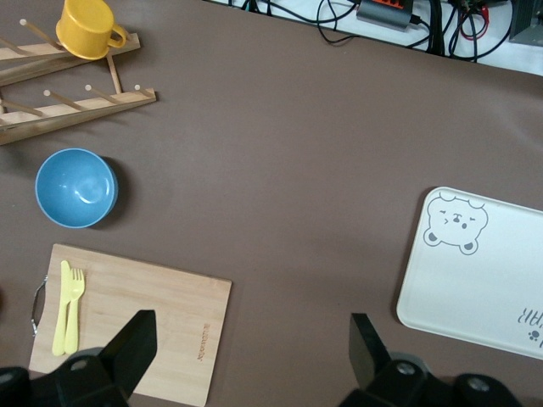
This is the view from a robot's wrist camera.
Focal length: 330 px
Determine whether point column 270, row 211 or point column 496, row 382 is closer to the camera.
Point column 496, row 382
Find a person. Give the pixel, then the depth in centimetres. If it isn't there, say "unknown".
unknown
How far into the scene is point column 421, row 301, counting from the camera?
Approximately 60.5 centimeters
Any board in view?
Yes
